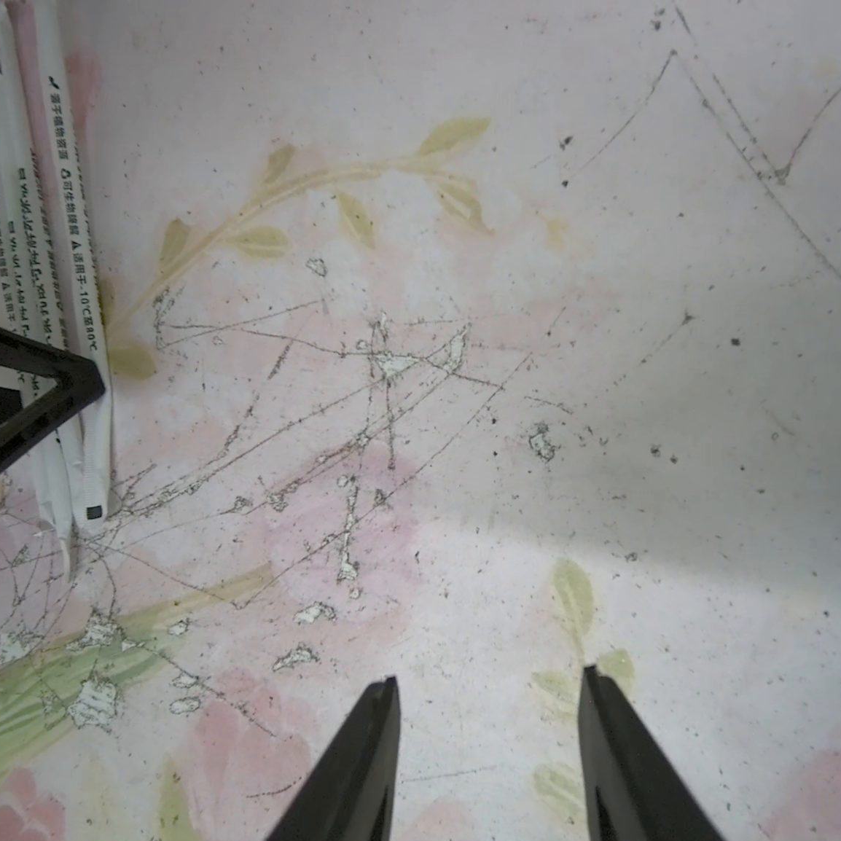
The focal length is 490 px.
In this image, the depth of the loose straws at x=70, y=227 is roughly 0.229 metres.
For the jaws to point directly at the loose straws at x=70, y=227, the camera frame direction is up.
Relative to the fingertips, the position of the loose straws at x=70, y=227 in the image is higher.
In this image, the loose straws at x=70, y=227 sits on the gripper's left.
